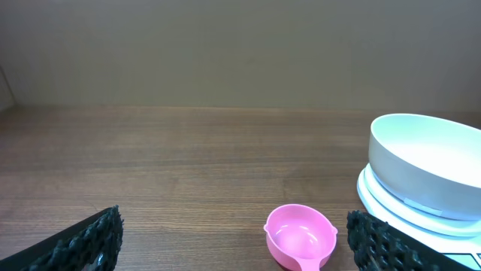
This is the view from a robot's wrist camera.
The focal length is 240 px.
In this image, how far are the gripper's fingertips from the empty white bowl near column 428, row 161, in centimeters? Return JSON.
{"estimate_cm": 37.6}
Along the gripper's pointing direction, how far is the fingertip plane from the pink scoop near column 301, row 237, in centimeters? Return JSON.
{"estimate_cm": 13.2}
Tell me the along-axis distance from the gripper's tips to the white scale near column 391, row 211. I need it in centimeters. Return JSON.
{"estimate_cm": 15.5}
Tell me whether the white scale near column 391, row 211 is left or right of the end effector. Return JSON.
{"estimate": "right"}
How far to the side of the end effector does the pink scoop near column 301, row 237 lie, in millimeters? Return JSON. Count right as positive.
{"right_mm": 70}
